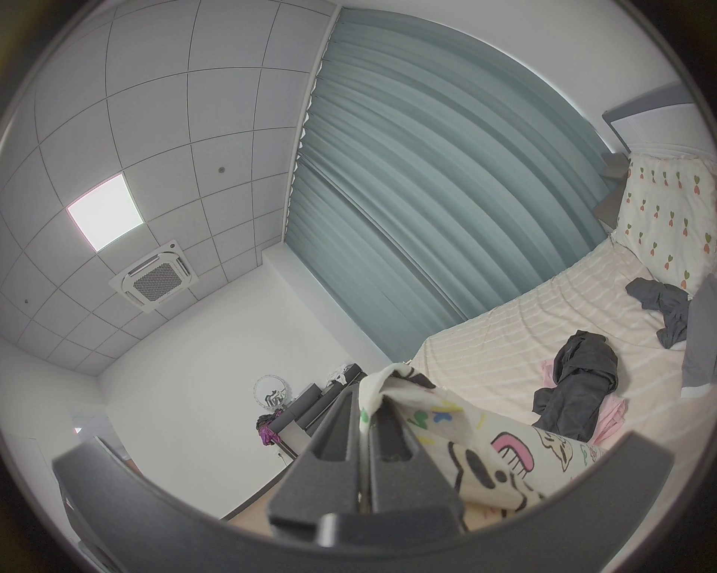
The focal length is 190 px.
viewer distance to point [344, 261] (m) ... 2.45
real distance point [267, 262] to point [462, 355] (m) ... 3.15
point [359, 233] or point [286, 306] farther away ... point [286, 306]
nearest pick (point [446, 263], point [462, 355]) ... point [462, 355]
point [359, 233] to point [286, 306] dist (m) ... 1.86
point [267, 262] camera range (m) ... 3.15
